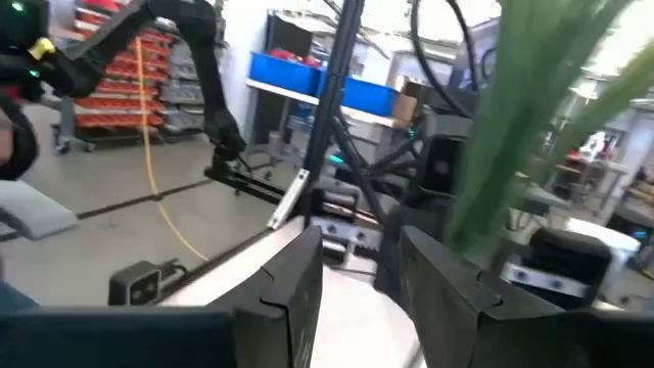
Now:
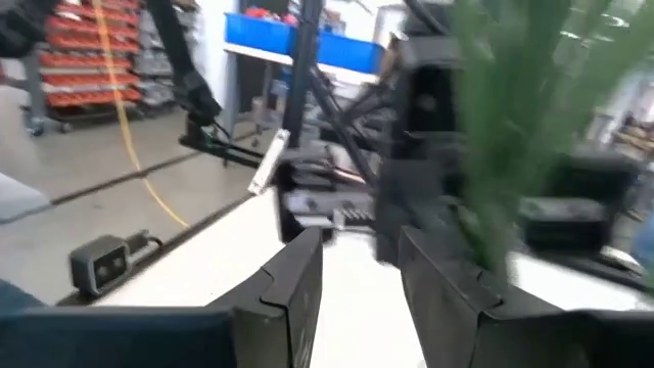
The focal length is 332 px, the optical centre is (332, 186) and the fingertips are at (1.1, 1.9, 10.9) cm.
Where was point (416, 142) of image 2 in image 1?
[427, 196]
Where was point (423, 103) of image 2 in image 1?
[438, 167]
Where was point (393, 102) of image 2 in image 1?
[415, 163]
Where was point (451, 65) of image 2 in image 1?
[464, 142]
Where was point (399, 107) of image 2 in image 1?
[418, 167]
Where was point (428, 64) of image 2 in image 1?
[447, 138]
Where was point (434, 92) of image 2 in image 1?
[450, 160]
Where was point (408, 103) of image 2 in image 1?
[425, 165]
